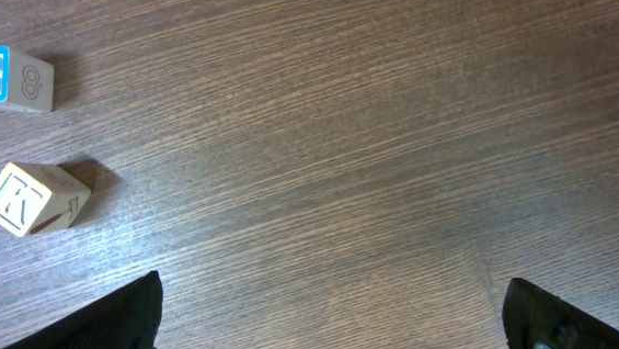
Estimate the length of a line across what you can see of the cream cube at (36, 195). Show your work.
Physical size: about 4.0 cm
Endpoints: (12, 231), (56, 167)
Size in the image = sqrt((56 - 12)^2 + (231 - 167)^2) = 78 px
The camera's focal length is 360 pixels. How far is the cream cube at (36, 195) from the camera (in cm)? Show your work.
Distance = focal length * physical size / size in the image = 360 * 4.0 / 78 = 18.5 cm
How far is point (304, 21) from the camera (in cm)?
22.2
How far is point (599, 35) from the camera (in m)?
0.218
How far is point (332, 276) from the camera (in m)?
0.210
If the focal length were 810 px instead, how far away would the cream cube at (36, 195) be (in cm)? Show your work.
Distance = focal length * physical size / size in the image = 810 * 4.0 / 78 = 41.5 cm
